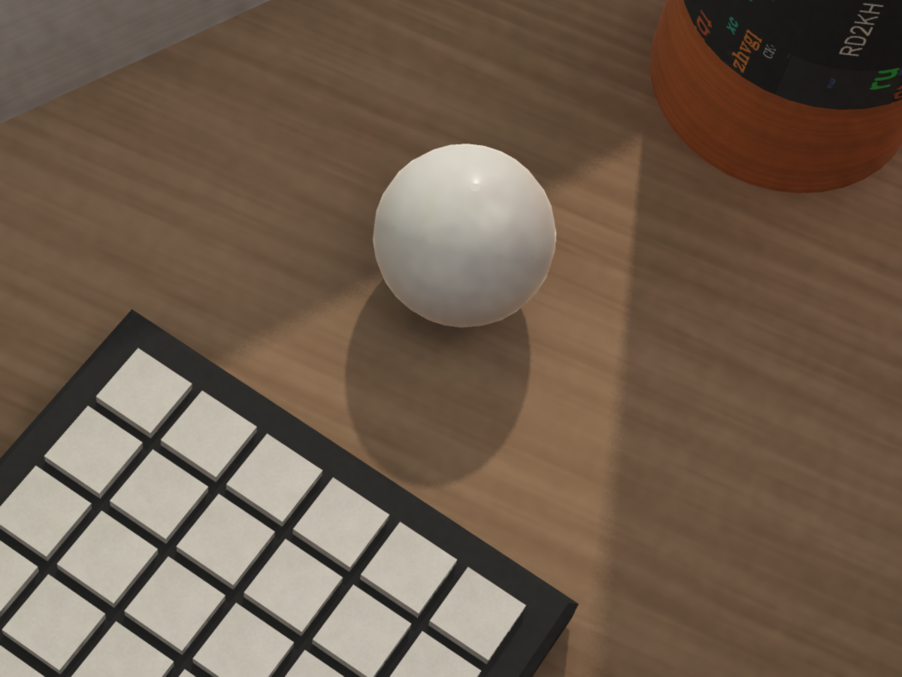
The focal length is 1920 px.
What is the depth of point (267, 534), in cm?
44.1
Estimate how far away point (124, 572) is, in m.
0.433
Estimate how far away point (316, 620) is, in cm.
43.5
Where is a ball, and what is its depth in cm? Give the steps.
Position in the image: (464, 235)
Edge pixels: (435, 322), (492, 149)
Size in pixels = √((492 - 435)² + (322 - 149)²) = 182 px
True size ≈ 4.4 cm
Distance from the camera = focal length · true size / size in pixels = 1920 · 4.4 / 182 = 46.4 cm
